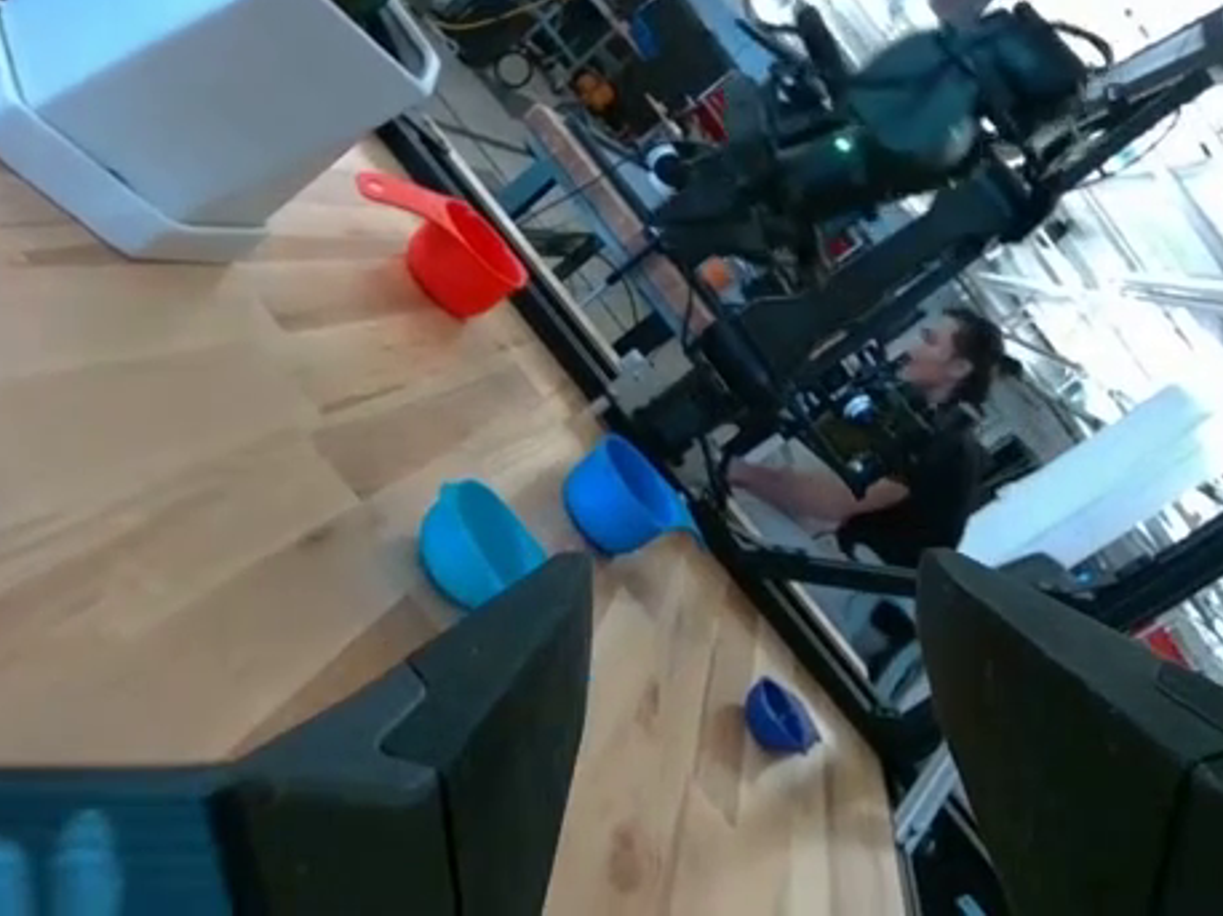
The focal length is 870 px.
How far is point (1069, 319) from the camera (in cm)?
457.9
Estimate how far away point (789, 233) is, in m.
0.57
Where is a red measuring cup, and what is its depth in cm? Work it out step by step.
Pixel: (463, 265)
Edge pixels: (395, 177), (495, 306)
Apparent size = sqrt((495 - 395)^2 + (306 - 177)^2) = 163 px
True size: about 10.8 cm
Distance from the camera = focal length * true size / apparent size = 870 * 10.8 / 163 = 57.6 cm
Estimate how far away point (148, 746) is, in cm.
23.6
